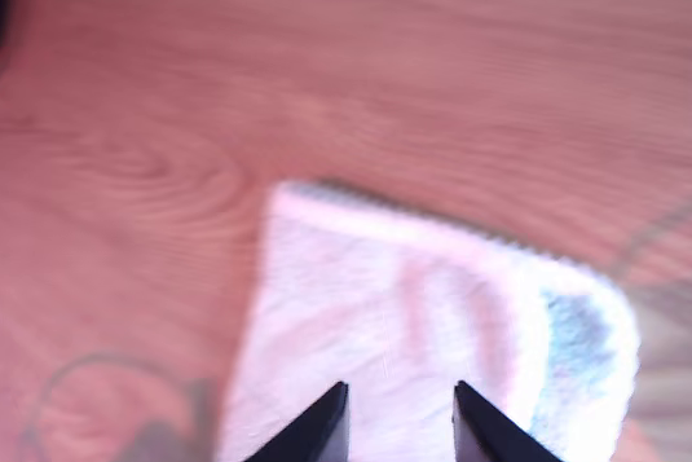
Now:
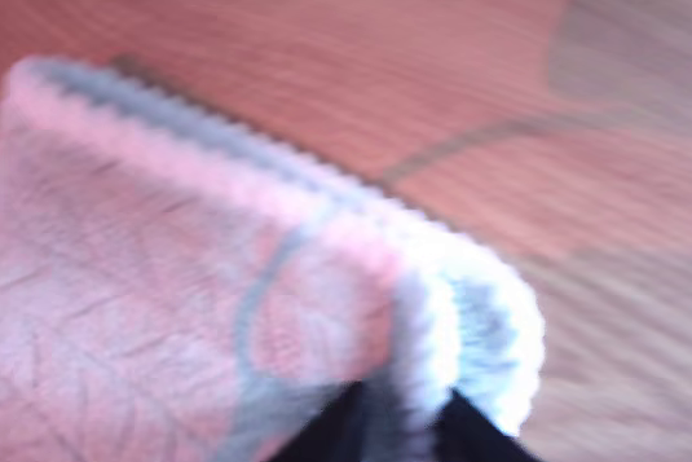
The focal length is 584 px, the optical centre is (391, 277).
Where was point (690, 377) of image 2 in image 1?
out of view
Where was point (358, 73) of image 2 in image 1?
[539, 138]
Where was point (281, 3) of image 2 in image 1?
[482, 98]
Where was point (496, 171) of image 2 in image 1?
[652, 198]
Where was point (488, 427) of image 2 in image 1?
on the gripper
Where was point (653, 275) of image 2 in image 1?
out of view
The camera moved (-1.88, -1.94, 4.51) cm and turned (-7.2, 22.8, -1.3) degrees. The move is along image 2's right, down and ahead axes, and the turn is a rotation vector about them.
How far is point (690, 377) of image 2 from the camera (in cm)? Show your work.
Same point in image 1: out of view, so can't triangulate
Depth by eye ≈ 12.9 cm
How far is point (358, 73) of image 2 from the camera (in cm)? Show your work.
Same point in image 1: (539, 138)
Lens distortion: small
With the camera's turn undone = (539, 138) rotated by (7.2, -22.8, 1.3) degrees = (308, 62)
Disparity in x = 308 - 358 = -50 px
Pixels from centre = 308 - 391 = -83 px
Depth = (focal length · move right - pixels from centre · move ahead) / disparity = (584 · (-1.88) - (-83) · 4.51) / (-50) = (-1097.92 - (-374.33)) / (-50) = -723.59 / (-50) = 14.5 cm
